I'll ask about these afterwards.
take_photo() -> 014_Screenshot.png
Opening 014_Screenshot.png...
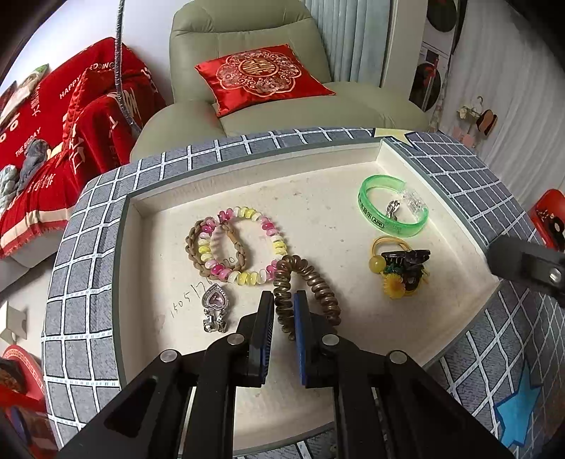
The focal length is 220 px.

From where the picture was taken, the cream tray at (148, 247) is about 17 centimeters away.
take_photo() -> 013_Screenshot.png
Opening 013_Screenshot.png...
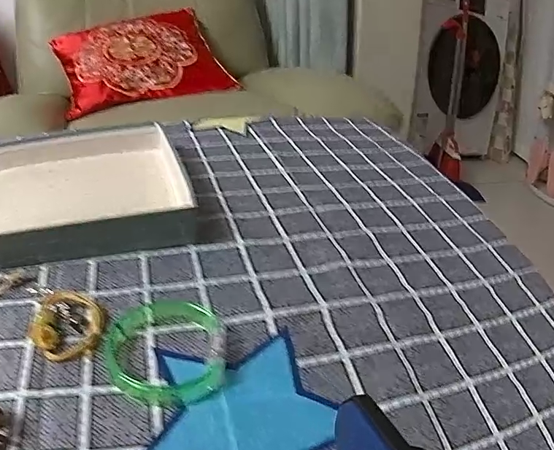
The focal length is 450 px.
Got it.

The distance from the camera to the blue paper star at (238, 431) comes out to 22 centimeters.
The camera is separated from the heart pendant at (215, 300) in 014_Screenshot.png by 14 centimeters.
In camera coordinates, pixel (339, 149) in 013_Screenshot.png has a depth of 57 centimeters.
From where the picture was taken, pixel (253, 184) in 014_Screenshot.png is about 21 centimeters away.
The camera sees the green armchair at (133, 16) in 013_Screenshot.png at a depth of 121 centimeters.
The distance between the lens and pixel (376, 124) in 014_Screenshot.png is 55 centimeters.
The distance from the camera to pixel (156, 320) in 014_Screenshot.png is 13 centimeters.
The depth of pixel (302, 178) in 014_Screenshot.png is 22 centimeters.
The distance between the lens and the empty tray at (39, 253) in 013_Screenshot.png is 31 centimeters.
